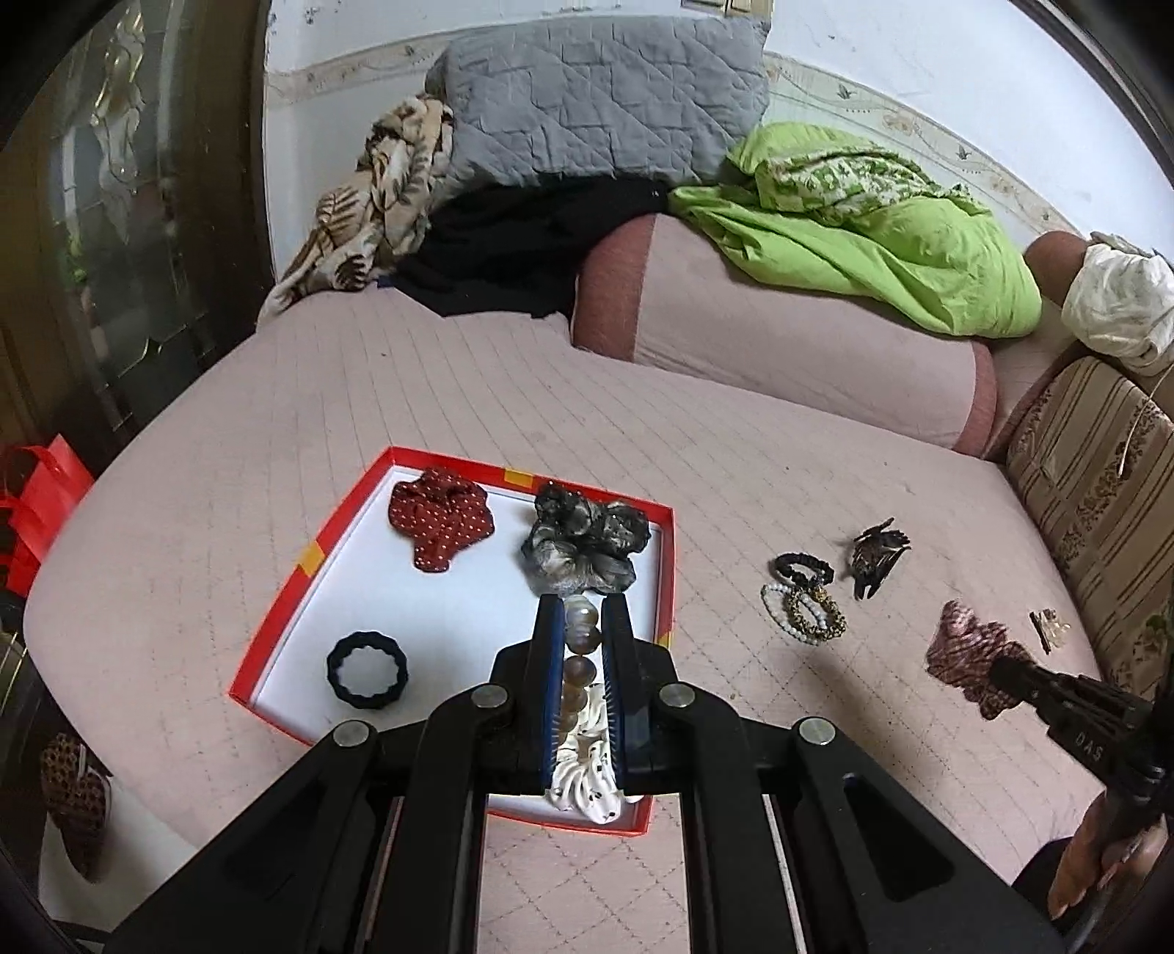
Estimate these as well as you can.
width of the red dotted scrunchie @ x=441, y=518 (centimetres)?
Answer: The red dotted scrunchie @ x=441, y=518: about 7.3 cm.
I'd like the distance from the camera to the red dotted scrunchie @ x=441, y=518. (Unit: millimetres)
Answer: Estimated at 327 mm.
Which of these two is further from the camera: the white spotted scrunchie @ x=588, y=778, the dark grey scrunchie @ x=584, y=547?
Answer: I'd go with the dark grey scrunchie.
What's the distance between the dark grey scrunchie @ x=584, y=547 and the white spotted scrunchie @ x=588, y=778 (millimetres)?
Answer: About 161 mm apart.
